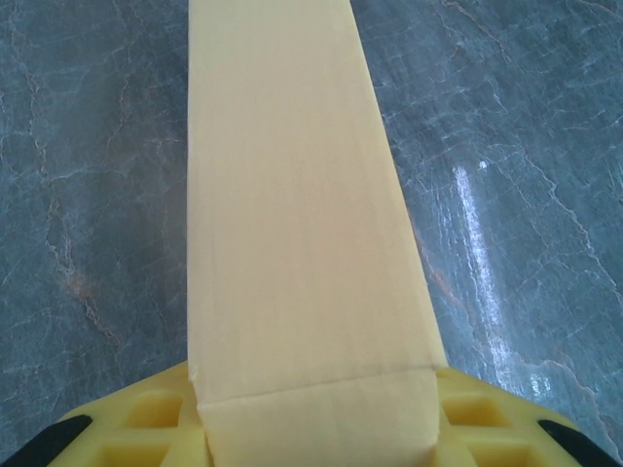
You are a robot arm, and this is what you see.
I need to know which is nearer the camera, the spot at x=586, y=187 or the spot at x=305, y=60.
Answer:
The spot at x=305, y=60
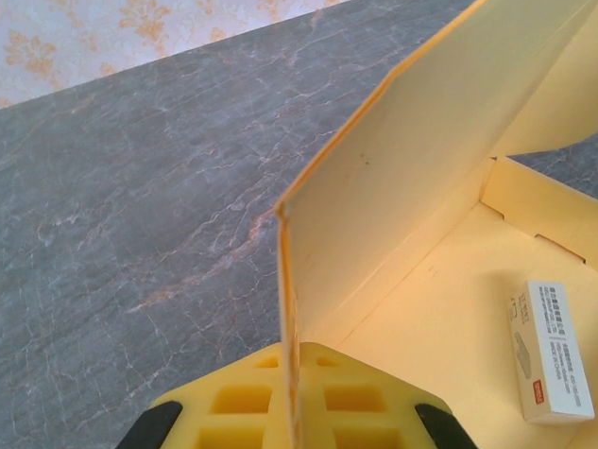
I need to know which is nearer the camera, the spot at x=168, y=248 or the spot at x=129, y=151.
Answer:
The spot at x=168, y=248
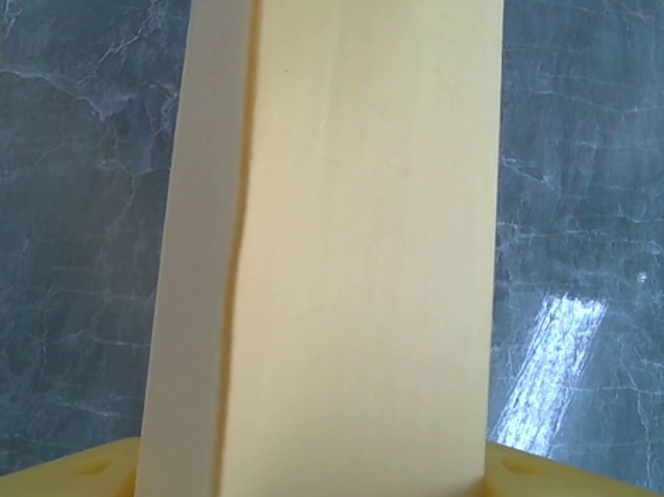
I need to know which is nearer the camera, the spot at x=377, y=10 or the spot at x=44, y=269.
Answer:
The spot at x=377, y=10
